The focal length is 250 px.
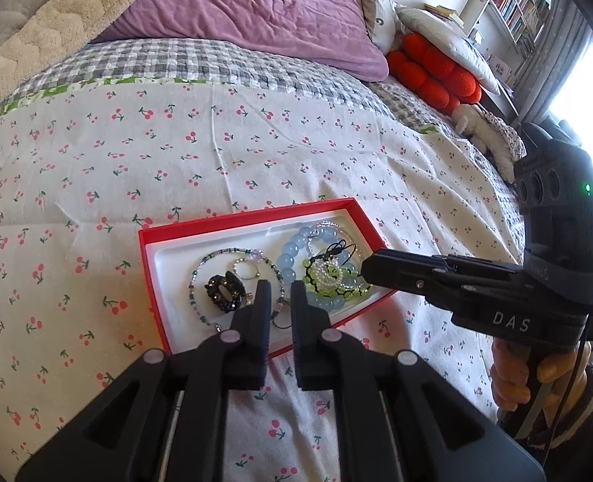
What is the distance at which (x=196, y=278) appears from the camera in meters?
0.144

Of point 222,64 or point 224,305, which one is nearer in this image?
point 224,305

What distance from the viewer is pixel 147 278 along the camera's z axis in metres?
0.118

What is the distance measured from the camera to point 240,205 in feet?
0.716

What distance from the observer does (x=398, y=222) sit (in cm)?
30.8

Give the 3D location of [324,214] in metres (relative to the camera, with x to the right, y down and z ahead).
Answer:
(0.024, -0.023, 0.210)

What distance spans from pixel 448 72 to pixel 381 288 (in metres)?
0.855

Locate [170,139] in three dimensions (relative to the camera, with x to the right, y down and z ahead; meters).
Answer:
(-0.139, -0.111, 0.232)

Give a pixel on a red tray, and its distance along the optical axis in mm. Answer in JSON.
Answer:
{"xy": [150, 273], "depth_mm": 125}

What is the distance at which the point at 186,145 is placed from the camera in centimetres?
23.8

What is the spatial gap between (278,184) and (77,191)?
201 mm

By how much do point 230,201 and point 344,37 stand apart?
0.598 m

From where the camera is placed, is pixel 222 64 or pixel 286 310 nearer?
pixel 286 310

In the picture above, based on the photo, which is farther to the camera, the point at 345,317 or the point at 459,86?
the point at 459,86

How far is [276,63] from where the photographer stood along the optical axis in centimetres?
37.1

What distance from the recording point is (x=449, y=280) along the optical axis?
0.109 metres

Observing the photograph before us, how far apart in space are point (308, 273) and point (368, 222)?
78 millimetres

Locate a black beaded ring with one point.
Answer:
(223, 290)

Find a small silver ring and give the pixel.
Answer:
(246, 269)

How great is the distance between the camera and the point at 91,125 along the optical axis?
183 millimetres

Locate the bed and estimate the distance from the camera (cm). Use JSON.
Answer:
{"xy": [251, 142], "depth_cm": 28.1}
